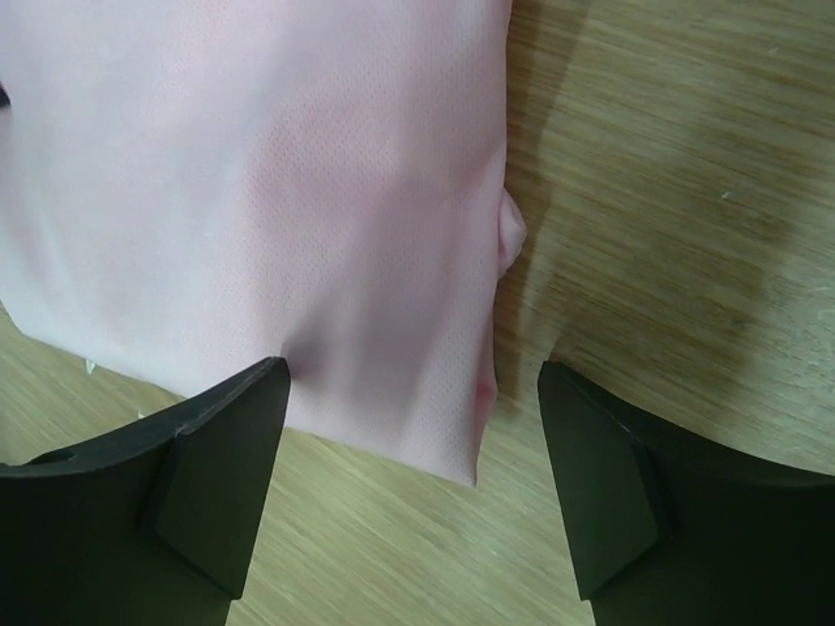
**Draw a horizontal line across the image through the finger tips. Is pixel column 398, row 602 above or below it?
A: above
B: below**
B

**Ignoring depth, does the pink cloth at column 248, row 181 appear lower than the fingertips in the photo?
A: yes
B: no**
B

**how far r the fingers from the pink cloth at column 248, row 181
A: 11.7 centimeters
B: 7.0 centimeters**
B

